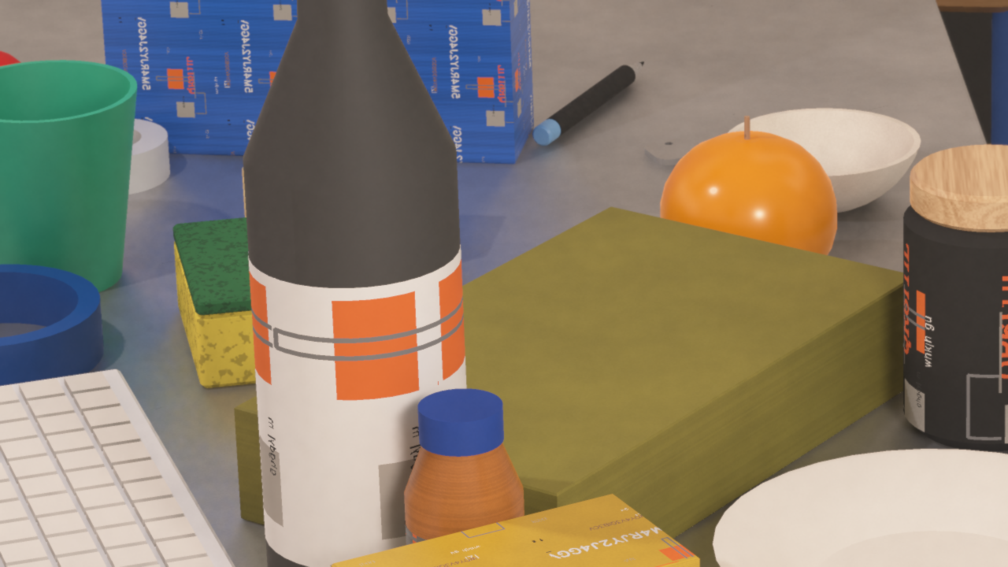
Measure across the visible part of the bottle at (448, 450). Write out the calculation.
Physical size ≈ 5.0 cm
Edge pixels: (435, 393), (468, 529)
Apparent size = √((468 − 435)² + (529 − 393)²) = 140 px
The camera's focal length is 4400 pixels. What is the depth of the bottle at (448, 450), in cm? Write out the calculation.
Distance from the camera = focal length × physical size / apparent size = 4400 × 5.0 / 140 = 157.1 cm
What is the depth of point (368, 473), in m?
1.566
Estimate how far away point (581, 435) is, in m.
1.666
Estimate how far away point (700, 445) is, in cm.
169.2
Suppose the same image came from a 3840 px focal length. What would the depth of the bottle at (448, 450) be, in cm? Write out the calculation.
Distance from the camera = focal length × physical size / apparent size = 3840 × 5.0 / 140 = 137.1 cm
